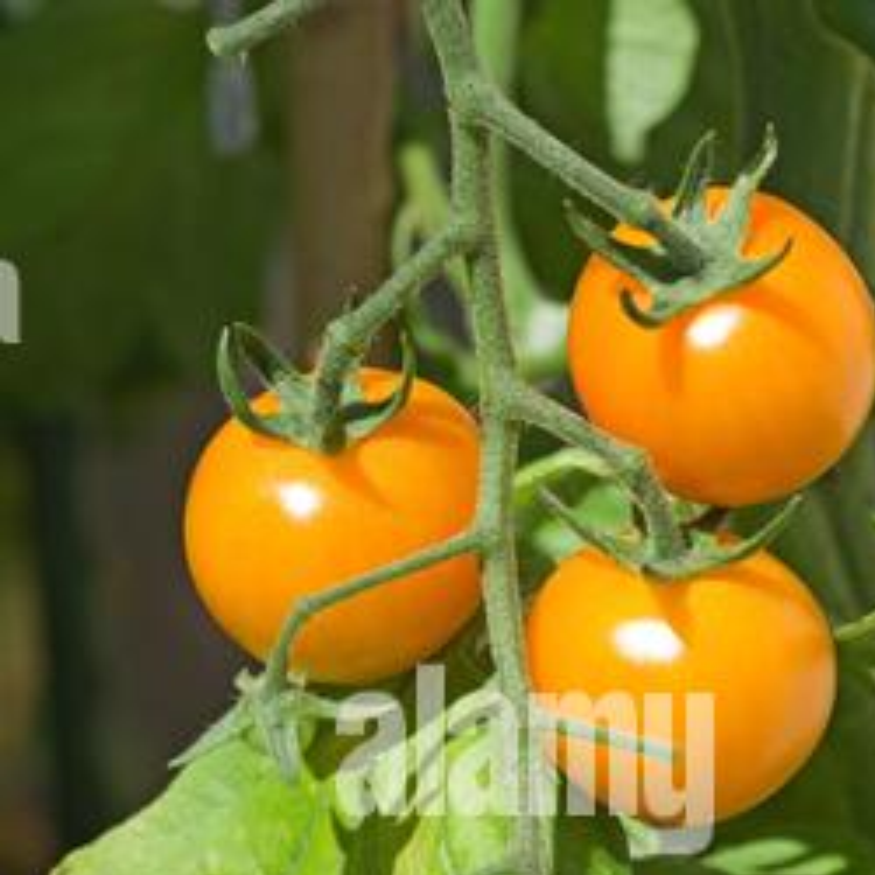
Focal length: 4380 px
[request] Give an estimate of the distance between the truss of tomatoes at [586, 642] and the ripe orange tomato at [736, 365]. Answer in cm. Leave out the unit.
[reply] 3.2
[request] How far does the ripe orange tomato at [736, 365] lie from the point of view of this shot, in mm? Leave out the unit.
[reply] 443
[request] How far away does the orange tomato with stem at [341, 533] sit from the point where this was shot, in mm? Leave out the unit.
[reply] 450
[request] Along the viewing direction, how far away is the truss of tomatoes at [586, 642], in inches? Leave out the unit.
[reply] 17.5
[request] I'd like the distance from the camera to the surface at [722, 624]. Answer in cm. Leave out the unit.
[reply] 44.5
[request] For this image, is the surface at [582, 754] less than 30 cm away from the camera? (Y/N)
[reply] N.
